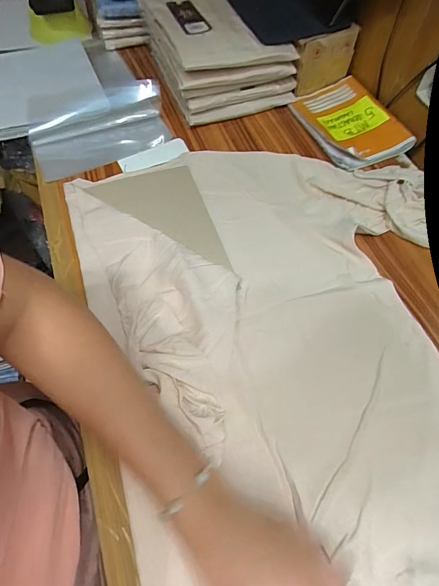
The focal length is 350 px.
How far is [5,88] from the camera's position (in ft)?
2.32

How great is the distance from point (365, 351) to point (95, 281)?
0.37 m

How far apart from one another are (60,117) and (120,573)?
670 millimetres

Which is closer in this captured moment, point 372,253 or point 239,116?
point 372,253

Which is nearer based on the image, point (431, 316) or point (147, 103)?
point (431, 316)

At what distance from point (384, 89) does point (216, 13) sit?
0.33 metres

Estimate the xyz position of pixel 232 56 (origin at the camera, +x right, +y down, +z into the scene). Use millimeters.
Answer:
(21, -388, 581)

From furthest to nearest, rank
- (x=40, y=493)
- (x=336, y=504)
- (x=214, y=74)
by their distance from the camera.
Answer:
1. (x=214, y=74)
2. (x=336, y=504)
3. (x=40, y=493)

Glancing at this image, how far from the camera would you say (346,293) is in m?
0.48

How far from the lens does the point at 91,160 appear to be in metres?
0.65

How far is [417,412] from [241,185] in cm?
40.4

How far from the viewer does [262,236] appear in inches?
20.97

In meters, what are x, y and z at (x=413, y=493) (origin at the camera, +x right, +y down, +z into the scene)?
(0.202, 0.208, 0.368)

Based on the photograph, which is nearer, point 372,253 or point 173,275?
point 173,275

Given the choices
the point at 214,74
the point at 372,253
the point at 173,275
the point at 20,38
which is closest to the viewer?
the point at 173,275

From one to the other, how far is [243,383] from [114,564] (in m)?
0.22

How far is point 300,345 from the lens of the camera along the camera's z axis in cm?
44.6

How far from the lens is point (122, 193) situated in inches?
22.58

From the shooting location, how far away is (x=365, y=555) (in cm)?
34.3

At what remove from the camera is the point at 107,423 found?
26.2 cm

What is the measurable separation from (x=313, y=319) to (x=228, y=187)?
259 mm

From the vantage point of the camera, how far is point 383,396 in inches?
16.53

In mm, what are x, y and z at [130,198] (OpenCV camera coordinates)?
(-144, -153, 572)
